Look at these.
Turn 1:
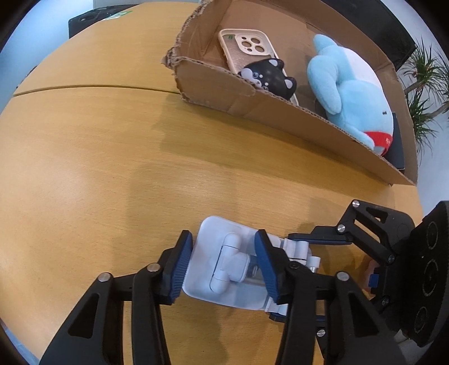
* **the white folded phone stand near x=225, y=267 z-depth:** 11.8 cm
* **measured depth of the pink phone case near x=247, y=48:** 18.3 cm
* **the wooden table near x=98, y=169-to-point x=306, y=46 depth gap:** 8.4 cm
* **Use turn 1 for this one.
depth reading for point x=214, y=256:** 12.4 cm
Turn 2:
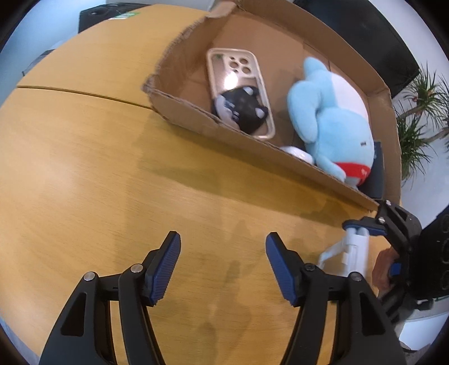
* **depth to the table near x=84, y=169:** 18.2 cm
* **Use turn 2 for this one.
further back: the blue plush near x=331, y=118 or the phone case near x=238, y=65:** the phone case
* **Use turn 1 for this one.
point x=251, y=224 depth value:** 15.5 cm
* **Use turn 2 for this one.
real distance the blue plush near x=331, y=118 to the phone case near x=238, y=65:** 15.9 cm
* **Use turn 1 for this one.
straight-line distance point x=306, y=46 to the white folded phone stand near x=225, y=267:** 37.0 cm
